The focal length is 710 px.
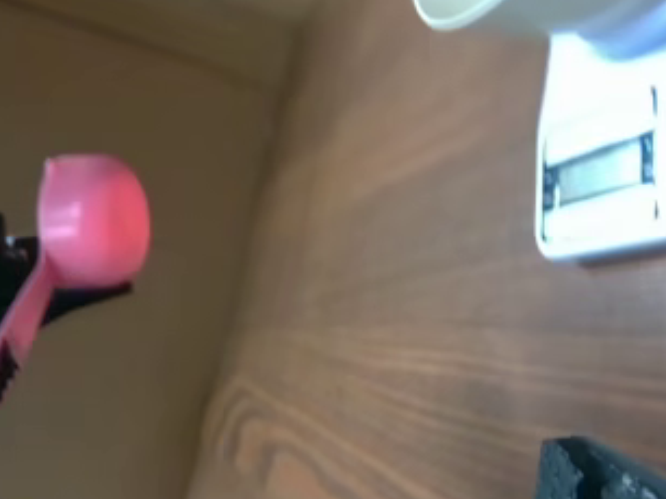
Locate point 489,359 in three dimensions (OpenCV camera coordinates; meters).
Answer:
(0.081, 0.058, 0.396)

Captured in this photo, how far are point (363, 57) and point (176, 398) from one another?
529mm

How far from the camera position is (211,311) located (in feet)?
3.293

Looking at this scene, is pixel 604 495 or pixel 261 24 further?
pixel 261 24

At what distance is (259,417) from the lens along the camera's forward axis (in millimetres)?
744

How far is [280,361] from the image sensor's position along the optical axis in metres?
0.730

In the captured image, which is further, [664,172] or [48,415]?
[48,415]

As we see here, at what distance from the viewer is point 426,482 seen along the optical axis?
421mm

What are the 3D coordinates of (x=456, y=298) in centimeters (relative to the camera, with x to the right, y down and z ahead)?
(7.2, 2.9, 44.3)

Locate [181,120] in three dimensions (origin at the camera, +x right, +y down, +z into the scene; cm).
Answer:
(-22.8, -19.3, 102.7)

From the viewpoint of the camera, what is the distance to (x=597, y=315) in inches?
12.98

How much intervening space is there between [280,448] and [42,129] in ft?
1.929

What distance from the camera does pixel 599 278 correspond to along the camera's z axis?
1.096 feet

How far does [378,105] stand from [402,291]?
21.7 centimetres

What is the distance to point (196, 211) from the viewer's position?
1017 millimetres

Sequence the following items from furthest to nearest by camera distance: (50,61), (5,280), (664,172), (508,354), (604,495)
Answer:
1. (50,61)
2. (508,354)
3. (5,280)
4. (664,172)
5. (604,495)

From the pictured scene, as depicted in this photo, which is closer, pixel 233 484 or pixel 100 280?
pixel 100 280

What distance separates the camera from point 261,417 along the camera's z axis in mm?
744

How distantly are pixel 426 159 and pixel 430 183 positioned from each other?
1.02 inches

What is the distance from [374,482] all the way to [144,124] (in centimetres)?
69.8

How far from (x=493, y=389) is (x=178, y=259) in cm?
68.5

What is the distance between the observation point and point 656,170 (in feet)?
0.958

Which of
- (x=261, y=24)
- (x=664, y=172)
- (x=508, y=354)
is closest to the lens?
(x=664, y=172)
